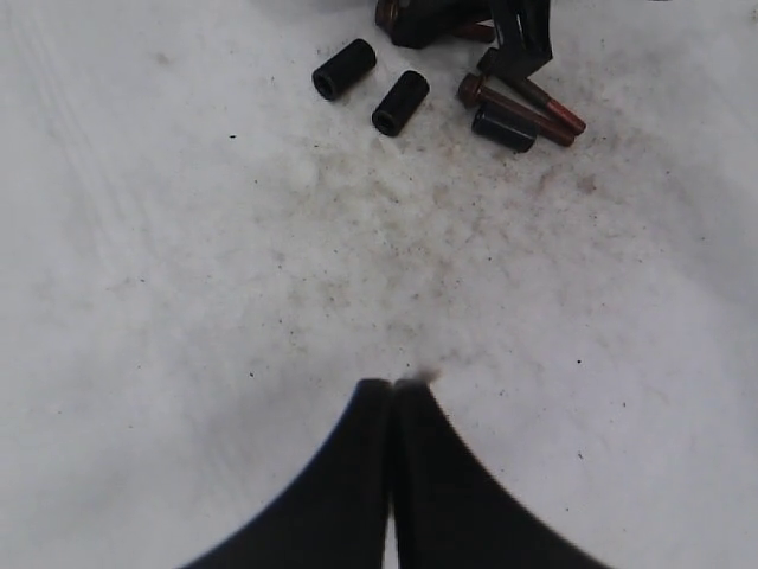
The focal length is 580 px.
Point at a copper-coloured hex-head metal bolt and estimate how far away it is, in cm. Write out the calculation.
Position in the image: (471, 91)
Endpoints: (459, 85), (562, 127)
Size in the image = √((562 - 459)² + (127 - 85)²) = 111 px
True size ≈ 6.7 cm
Distance from the camera = focal length × true size / size in the image = 580 × 6.7 / 111 = 35.0 cm
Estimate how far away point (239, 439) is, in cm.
25.3
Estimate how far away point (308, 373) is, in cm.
26.9
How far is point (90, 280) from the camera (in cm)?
26.0
